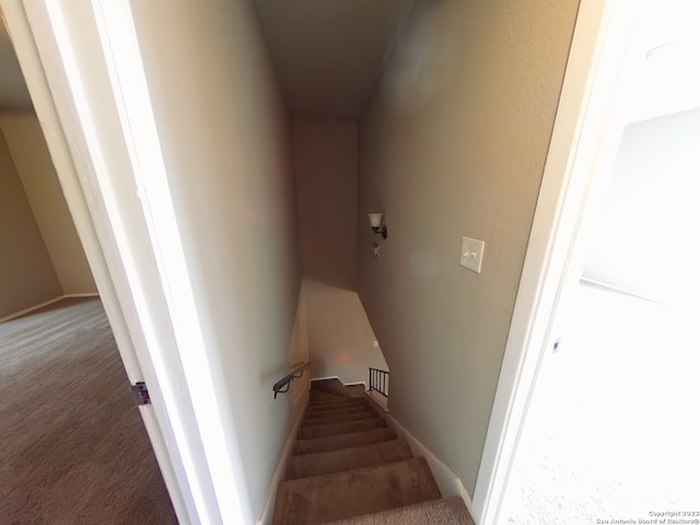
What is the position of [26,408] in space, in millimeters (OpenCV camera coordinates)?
(-2132, 963, 1573)

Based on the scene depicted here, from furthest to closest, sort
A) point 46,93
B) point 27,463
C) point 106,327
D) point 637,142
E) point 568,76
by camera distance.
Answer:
point 637,142 > point 106,327 > point 27,463 > point 568,76 > point 46,93

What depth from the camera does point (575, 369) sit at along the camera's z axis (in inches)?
85.2

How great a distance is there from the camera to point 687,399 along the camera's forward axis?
1.80m

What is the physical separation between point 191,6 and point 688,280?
6.01m

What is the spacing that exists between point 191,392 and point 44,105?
606mm

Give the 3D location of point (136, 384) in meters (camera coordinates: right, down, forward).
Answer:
(-0.50, 0.29, 0.56)

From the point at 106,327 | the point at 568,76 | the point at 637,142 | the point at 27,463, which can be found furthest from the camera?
the point at 637,142

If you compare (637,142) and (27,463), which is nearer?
(27,463)

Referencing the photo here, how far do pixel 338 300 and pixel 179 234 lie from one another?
3.53 metres

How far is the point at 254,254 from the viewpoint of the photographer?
1143 millimetres

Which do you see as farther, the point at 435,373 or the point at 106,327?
the point at 106,327

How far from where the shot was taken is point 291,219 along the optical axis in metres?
2.66

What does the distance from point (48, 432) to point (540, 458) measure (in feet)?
9.49

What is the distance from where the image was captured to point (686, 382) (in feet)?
6.46

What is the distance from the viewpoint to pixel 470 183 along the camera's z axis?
3.09 feet

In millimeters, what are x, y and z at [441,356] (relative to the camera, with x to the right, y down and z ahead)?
(470, 481, 1228)

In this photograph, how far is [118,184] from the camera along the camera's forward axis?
424 millimetres

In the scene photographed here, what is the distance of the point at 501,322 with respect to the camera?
2.77 feet

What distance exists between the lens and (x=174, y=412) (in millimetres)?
573

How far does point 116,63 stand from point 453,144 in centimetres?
107

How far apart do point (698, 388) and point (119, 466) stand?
4005 millimetres

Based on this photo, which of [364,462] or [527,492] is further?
[364,462]
